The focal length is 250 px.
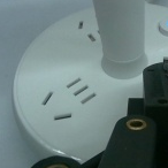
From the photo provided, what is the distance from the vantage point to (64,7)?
0.227m

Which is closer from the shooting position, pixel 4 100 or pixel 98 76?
pixel 98 76

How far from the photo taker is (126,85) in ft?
0.405

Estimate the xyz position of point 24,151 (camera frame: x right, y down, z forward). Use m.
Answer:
(-0.031, 0.037, 0.147)

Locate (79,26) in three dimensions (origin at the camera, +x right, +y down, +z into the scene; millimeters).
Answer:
(-2, -36, 160)

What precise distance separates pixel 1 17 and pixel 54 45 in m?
0.100

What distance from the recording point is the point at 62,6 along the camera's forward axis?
0.229 metres

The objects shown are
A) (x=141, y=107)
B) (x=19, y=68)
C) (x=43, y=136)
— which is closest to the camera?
(x=141, y=107)

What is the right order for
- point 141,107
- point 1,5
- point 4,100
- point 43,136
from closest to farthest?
point 141,107 < point 43,136 < point 4,100 < point 1,5

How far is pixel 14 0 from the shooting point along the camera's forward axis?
246 mm

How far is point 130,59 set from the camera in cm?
11.9

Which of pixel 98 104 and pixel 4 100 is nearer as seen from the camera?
pixel 98 104

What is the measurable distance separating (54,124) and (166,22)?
0.087 meters

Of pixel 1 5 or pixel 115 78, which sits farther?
pixel 1 5

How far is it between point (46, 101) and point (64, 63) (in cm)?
2.5

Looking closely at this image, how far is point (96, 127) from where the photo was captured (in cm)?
11.3

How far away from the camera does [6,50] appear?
204 millimetres

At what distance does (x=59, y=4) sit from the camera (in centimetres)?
23.2

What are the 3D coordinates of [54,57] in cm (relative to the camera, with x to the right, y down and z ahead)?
(-1.5, -1.4, 14.5)

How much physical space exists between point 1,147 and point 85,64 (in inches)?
2.58

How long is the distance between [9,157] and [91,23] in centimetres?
9.0

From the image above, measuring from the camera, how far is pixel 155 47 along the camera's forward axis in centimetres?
13.4

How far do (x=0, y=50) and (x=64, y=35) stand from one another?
0.228 ft
